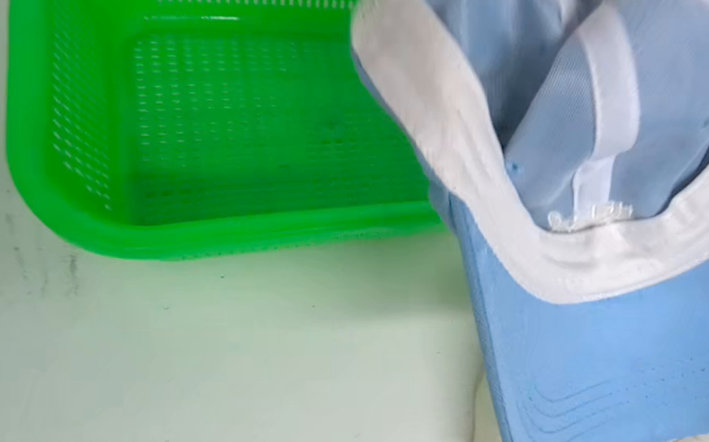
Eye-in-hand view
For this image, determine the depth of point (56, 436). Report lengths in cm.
That's 33.4 centimeters.
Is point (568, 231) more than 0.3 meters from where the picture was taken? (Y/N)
N
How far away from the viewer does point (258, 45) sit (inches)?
Somewhere near 18.9 inches.
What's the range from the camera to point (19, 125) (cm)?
Point (19, 125) sits about 30.9 centimeters away.
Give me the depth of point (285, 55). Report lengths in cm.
47.9 centimeters or so.
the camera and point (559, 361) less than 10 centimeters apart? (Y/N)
N
